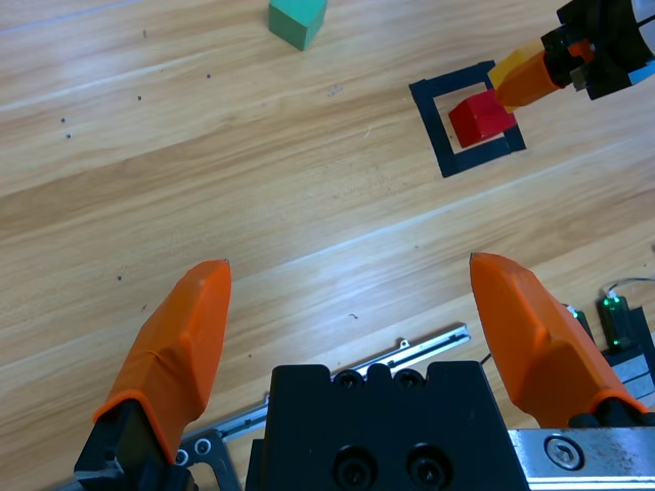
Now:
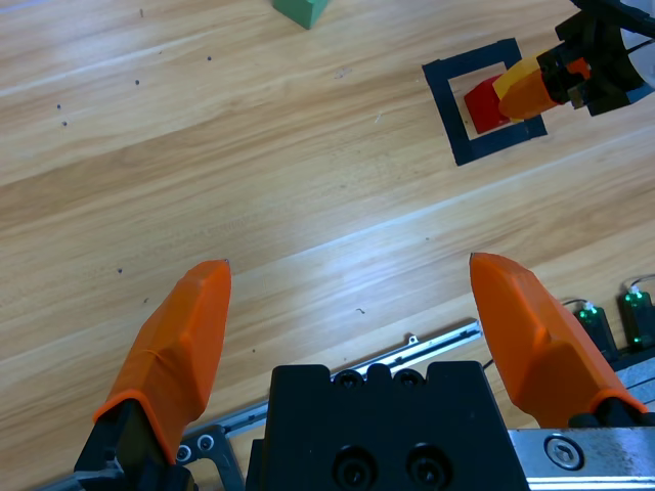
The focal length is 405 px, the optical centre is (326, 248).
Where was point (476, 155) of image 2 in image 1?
[460, 168]
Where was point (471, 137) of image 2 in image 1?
[455, 151]
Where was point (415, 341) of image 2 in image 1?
[406, 345]
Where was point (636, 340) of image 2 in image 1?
[615, 342]
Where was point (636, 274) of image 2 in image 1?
[612, 279]
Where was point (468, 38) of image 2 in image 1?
[451, 60]
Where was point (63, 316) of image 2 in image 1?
[63, 323]
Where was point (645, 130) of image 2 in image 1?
[615, 145]
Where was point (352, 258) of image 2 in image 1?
[345, 265]
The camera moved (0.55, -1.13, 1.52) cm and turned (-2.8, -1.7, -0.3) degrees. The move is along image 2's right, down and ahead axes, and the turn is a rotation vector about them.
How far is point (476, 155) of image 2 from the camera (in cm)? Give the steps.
In image 1: (460, 168)
Lens distortion: small
With the camera's turn undone = (460, 168) rotated by (2.8, 1.7, 0.3) degrees = (476, 147)
Parallax in y = 147 − 155 = -8 px, too small to triangulate
Depth by eye ≈ 39.1 cm
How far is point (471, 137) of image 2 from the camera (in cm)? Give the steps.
In image 1: (455, 151)
Lens distortion: small
With the camera's turn undone = (455, 151) rotated by (2.8, 1.7, 0.3) degrees = (471, 129)
Parallax in y = 129 − 137 = -8 px, too small to triangulate
Depth by eye ≈ 39.0 cm
